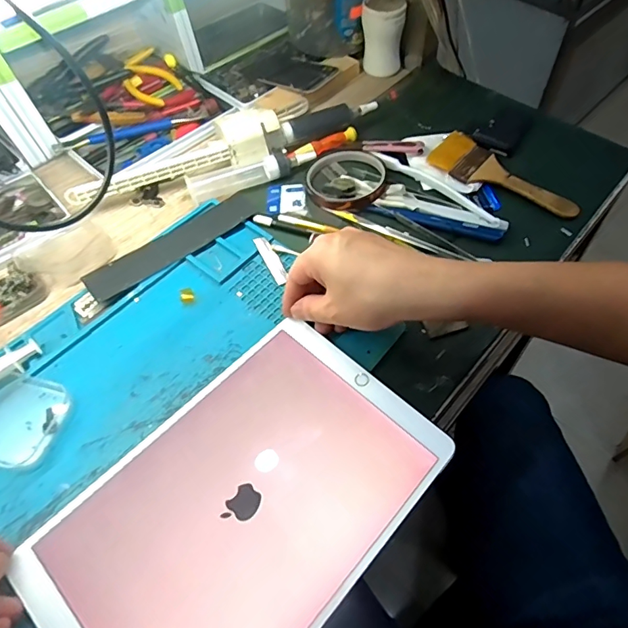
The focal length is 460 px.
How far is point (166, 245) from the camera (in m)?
0.44
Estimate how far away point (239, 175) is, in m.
0.48
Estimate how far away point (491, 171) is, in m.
0.49
